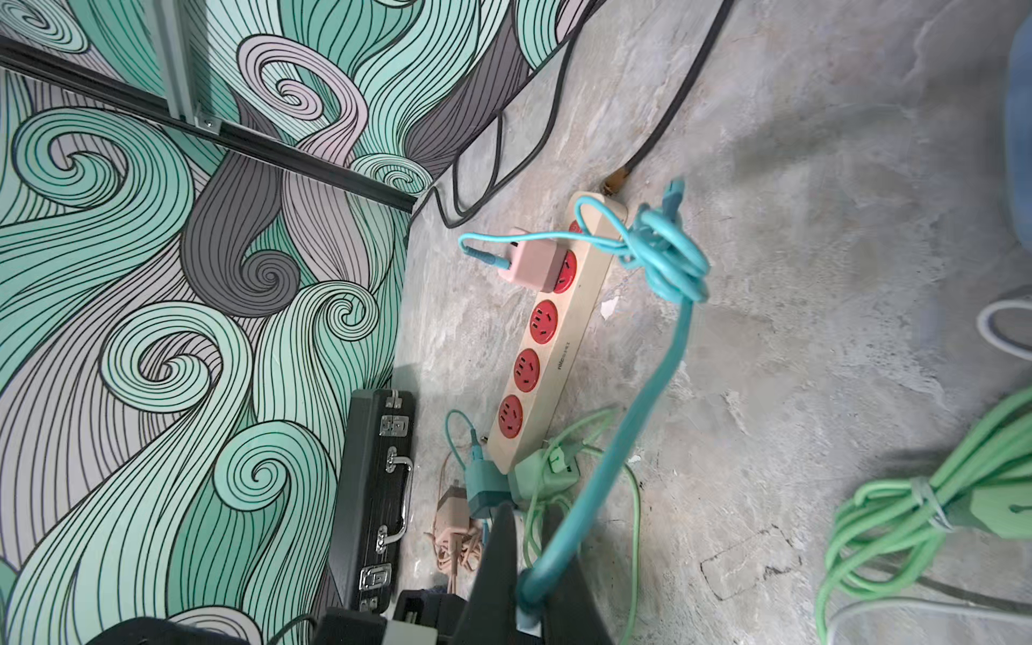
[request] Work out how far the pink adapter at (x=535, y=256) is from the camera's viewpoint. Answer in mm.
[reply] about 291 millimeters
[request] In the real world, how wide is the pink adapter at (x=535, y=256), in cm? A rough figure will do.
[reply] about 5 centimeters
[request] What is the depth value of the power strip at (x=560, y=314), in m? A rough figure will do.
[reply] about 0.31 meters
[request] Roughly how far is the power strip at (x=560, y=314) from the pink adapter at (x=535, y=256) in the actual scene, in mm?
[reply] about 52 millimeters
